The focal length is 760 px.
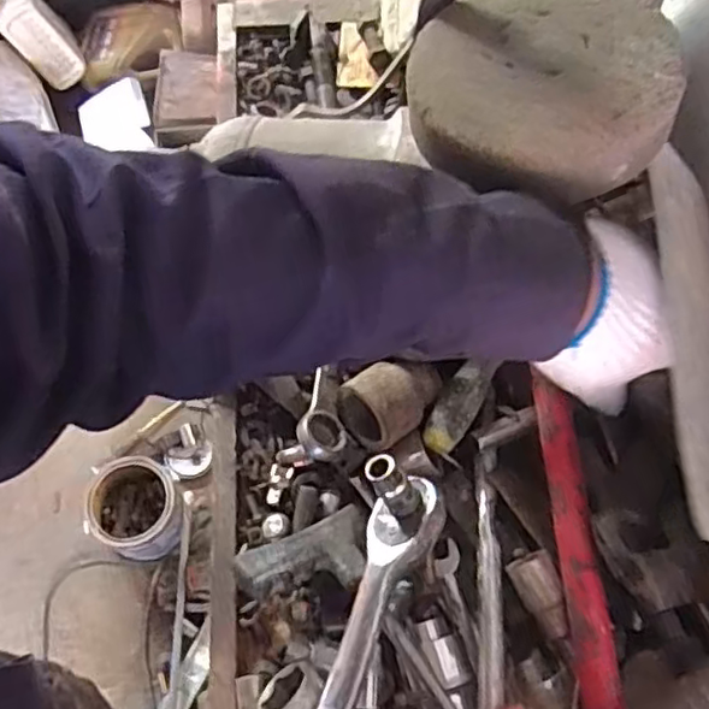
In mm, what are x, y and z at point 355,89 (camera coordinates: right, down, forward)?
(0, -229, 653)

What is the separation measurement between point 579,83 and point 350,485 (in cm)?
28.6

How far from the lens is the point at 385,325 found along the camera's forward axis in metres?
0.367

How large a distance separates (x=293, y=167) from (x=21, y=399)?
0.518 feet

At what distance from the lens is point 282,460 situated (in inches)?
20.45

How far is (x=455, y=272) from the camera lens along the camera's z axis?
0.355 m

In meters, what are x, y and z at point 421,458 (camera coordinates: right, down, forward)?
(0.043, 0.067, 0.497)

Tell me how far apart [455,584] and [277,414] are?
166 mm

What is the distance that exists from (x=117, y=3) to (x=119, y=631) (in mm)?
1445

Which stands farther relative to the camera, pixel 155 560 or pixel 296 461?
pixel 155 560

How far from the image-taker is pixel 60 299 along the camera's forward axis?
10.94 inches

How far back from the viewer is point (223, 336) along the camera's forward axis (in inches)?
13.79

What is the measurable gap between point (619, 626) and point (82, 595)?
1.163 metres

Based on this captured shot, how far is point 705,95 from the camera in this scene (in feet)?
1.769

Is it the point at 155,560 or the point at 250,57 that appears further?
the point at 155,560

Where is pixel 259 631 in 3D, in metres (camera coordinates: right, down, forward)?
(-0.061, 0.175, 0.484)

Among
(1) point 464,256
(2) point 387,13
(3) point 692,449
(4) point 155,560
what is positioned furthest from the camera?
(4) point 155,560

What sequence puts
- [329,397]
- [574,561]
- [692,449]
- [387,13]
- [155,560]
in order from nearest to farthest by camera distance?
[692,449] → [574,561] → [329,397] → [387,13] → [155,560]

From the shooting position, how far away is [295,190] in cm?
35.3

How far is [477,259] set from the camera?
360 millimetres

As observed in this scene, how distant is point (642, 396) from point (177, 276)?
328mm

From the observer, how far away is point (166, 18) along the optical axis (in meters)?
1.807

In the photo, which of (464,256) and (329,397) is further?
(329,397)
